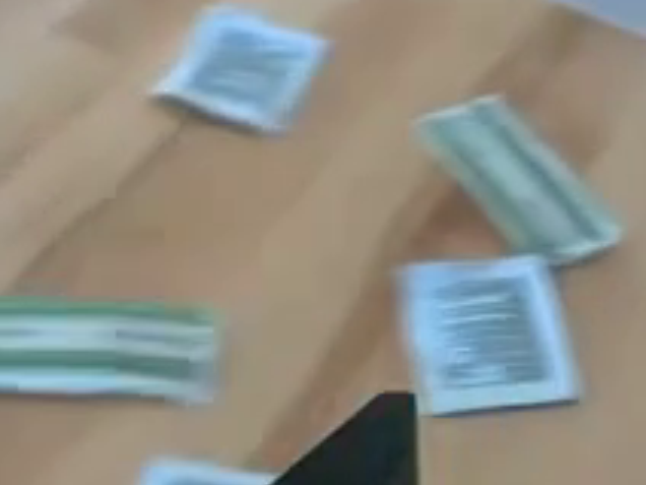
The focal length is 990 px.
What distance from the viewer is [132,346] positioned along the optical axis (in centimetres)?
32.1

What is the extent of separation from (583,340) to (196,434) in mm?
130

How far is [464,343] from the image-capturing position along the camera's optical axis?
32.3 cm

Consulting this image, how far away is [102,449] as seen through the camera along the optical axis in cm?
29.9

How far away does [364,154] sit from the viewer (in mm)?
379

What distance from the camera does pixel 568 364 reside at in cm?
31.9

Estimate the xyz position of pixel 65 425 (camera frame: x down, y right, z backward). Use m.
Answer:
(0.054, -0.075, -0.303)

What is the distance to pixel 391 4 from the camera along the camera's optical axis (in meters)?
0.437

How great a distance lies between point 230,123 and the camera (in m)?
0.386

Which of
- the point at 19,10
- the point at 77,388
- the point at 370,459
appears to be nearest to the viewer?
the point at 370,459

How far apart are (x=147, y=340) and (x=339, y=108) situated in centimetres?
12.6

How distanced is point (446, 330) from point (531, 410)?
0.039 metres

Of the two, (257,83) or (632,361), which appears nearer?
(632,361)

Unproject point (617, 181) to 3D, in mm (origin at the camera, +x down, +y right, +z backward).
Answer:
(-24, 115, -374)

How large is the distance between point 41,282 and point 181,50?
122mm

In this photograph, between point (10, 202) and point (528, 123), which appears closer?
point (10, 202)

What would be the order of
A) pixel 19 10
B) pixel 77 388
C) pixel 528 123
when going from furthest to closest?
pixel 19 10 > pixel 528 123 > pixel 77 388

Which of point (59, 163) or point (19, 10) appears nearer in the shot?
point (59, 163)

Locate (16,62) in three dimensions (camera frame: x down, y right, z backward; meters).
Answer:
(-0.069, -0.116, -0.403)

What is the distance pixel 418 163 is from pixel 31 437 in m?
0.167

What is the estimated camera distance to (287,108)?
1.282ft

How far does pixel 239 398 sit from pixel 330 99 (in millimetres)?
139

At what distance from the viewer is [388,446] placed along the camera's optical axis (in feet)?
0.299
